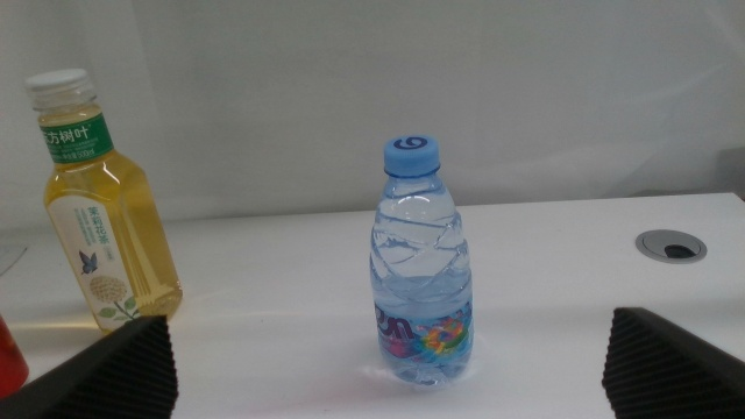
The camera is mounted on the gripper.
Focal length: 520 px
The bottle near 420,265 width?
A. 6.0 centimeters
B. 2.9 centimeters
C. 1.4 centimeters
A.
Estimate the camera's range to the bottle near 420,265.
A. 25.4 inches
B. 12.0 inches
B.
